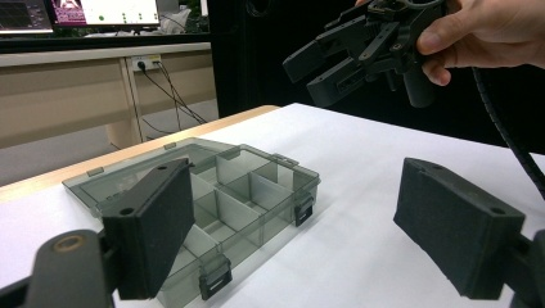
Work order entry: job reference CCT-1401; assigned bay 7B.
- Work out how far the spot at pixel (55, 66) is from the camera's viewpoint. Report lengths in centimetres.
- 98.0 centimeters
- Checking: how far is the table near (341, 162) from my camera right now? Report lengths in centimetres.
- 43.9 centimeters
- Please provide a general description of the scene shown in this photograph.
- A translucent grey organiser box with several compartments rests on a white surface, with two dark gripper fingers in the foreground. At the upper right, a hand holds a black mechanical gripper with a cable. Monitors on a desk are visible in the background.
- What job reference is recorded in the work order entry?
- CCT-1401
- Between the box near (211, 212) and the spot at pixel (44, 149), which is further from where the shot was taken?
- the spot at pixel (44, 149)
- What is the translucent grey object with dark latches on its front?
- It is a plastic organiser box divided into compartments.
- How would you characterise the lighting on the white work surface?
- The white surface is brightly and fairly evenly lit.
